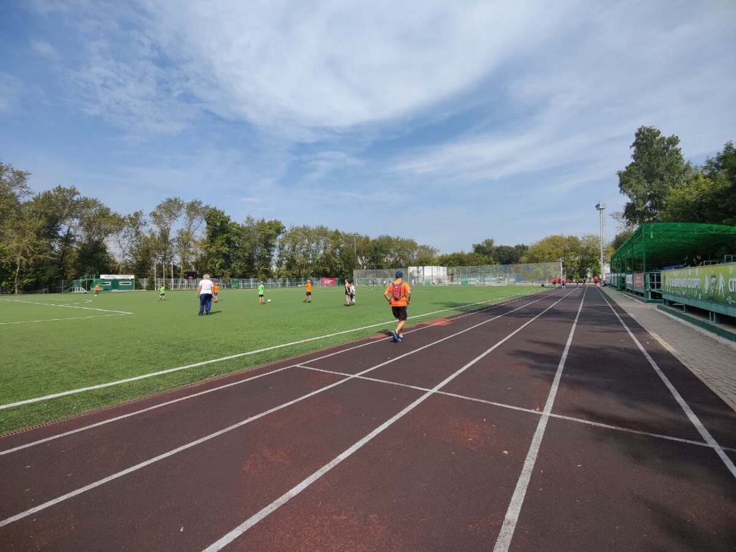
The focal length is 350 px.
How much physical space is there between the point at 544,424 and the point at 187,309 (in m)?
20.9

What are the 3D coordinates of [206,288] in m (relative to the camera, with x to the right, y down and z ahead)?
(-7.68, 0.60, 16.67)

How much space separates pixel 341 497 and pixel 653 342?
31.9ft

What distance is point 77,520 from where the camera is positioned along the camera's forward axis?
106 inches

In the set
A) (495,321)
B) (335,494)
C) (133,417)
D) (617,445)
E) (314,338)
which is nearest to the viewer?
(335,494)

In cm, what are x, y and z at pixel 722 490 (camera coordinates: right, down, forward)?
(298, 181, 296)

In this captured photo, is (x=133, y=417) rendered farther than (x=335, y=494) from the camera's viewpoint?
Yes

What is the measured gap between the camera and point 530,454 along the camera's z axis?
3586 mm

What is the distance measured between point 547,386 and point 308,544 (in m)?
4.71

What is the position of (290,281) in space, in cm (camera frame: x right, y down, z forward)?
(-1695, 114, 7662)

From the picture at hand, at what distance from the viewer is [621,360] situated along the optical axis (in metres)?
7.31

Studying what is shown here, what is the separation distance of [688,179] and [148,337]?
5877cm

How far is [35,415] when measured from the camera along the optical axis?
4621 mm

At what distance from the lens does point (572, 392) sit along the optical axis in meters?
5.39

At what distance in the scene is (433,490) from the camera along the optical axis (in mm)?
3002

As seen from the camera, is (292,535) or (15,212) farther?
(15,212)

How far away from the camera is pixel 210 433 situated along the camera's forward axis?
13.5ft

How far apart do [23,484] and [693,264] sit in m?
49.1

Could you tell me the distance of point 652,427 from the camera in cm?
416

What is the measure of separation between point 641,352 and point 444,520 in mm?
7681

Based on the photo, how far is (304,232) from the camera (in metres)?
79.5

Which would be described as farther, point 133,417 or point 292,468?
point 133,417

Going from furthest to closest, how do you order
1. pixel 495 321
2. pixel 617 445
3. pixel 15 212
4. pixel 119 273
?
pixel 119 273 > pixel 15 212 > pixel 495 321 > pixel 617 445
